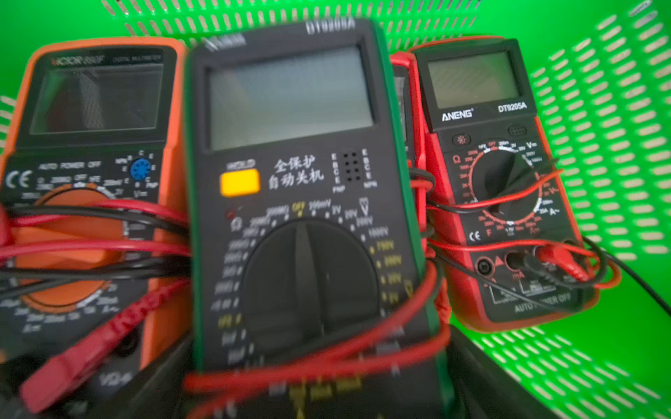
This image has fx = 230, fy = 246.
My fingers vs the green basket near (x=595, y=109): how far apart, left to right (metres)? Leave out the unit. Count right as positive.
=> 0.198
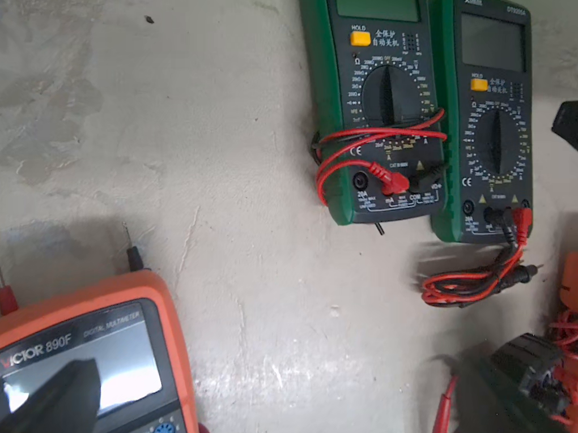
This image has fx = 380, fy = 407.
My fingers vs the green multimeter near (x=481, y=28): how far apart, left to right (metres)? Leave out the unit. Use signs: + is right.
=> 0.140
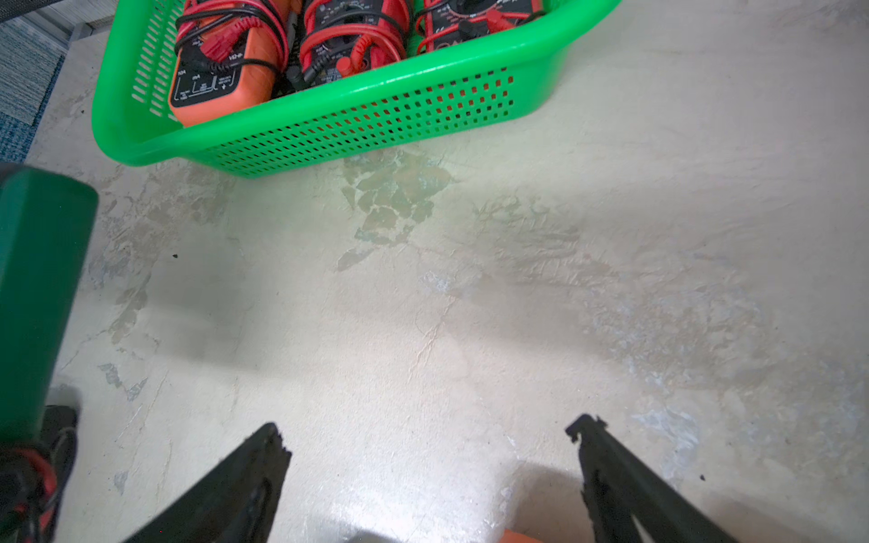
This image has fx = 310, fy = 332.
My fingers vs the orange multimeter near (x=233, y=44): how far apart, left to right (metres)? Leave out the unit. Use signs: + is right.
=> -0.153
